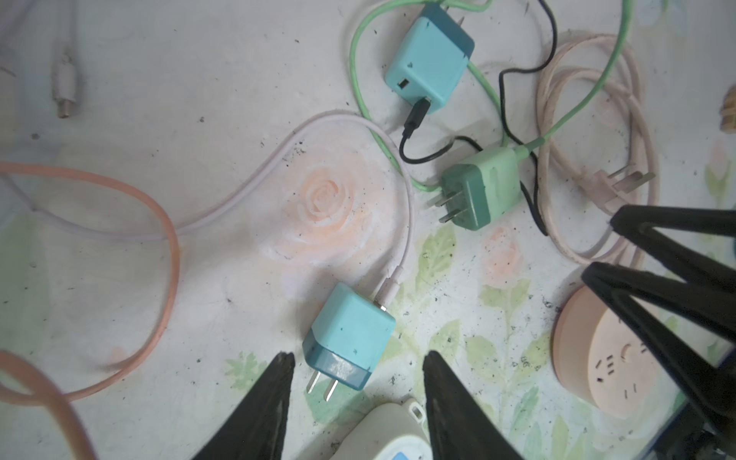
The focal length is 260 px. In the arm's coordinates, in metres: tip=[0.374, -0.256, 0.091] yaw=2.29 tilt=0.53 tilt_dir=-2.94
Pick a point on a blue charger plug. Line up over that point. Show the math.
Blue charger plug: at (351, 329)
Going straight down, the gripper lands at: (329, 314)
Gap right in the image: about 0.012 m
Gap up in the image: about -0.009 m
Image right, in the arm's axes = (cos(yaw), sin(yaw)) = (cos(2.29), sin(2.29)) = (-0.659, 0.752)
Image up, in the arm's axes = (-sin(yaw), cos(yaw)) = (-0.752, -0.659)
Move = gap right * image right + gap up * image up = 0.012 * (-0.659, 0.752) + (-0.009) * (-0.752, -0.659) = (-0.001, 0.015) m
Target = tip + move = (0.374, -0.256) + (-0.001, 0.015) = (0.373, -0.241) m
Distance to move = sqrt((-0.001)^2 + 0.015^2) = 0.015 m
Lined up before the move (within 0.02 m)? 0.015 < 0.02, so yes
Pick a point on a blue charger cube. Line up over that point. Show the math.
Blue charger cube: at (435, 50)
Going straight down, the gripper lands at: (329, 314)
Gap right in the image: about 0.065 m
Gap up in the image: about 0.147 m
Image right, in the arm's axes = (cos(yaw), sin(yaw)) = (cos(2.29), sin(2.29)) = (-0.659, 0.752)
Image up, in the arm's axes = (-sin(yaw), cos(yaw)) = (-0.752, -0.659)
Move = gap right * image right + gap up * image up = 0.065 * (-0.659, 0.752) + 0.147 * (-0.752, -0.659) = (-0.153, -0.048) m
Target = tip + move = (0.374, -0.256) + (-0.153, -0.048) = (0.221, -0.304) m
Distance to move = sqrt((-0.153)^2 + (-0.048)^2) = 0.160 m
Lined up before the move (within 0.02 m)? 0.160 >= 0.02, so no
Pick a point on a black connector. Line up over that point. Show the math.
Black connector: at (420, 109)
Going straight down, the gripper lands at: (329, 314)
Gap right in the image: about 0.060 m
Gap up in the image: about 0.117 m
Image right, in the arm's axes = (cos(yaw), sin(yaw)) = (cos(2.29), sin(2.29)) = (-0.659, 0.752)
Image up, in the arm's axes = (-sin(yaw), cos(yaw)) = (-0.752, -0.659)
Move = gap right * image right + gap up * image up = 0.060 * (-0.659, 0.752) + 0.117 * (-0.752, -0.659) = (-0.128, -0.032) m
Target = tip + move = (0.374, -0.256) + (-0.128, -0.032) = (0.246, -0.288) m
Distance to move = sqrt((-0.128)^2 + (-0.032)^2) = 0.132 m
Lined up before the move (within 0.02 m)? 0.132 >= 0.02, so no
